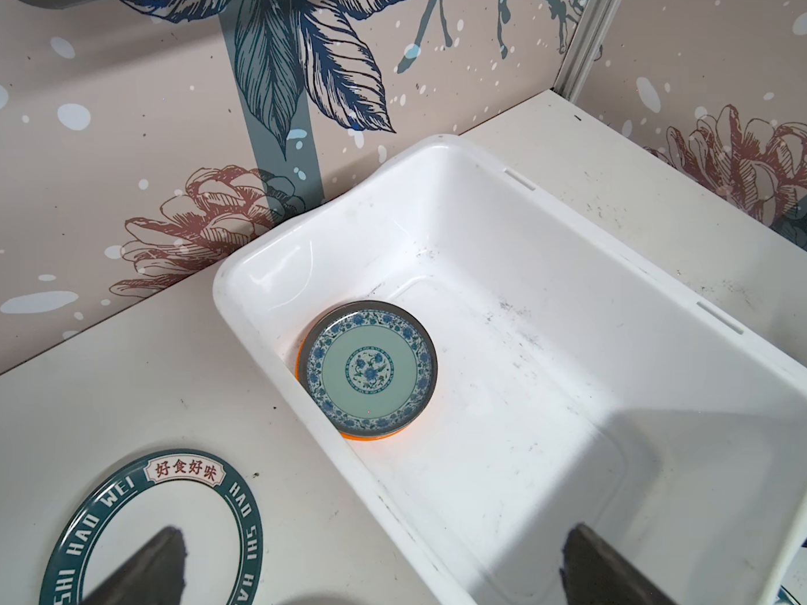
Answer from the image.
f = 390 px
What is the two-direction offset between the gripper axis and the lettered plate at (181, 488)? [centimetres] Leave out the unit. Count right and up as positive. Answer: -18.2, -21.7
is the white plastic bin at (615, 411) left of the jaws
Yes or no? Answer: No.
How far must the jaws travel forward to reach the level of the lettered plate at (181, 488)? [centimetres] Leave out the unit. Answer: 20.9
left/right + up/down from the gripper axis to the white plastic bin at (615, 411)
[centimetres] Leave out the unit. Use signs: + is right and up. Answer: 27.0, -18.7
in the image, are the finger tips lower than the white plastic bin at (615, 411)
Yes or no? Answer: Yes.
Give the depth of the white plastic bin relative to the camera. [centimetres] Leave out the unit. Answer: 42.6
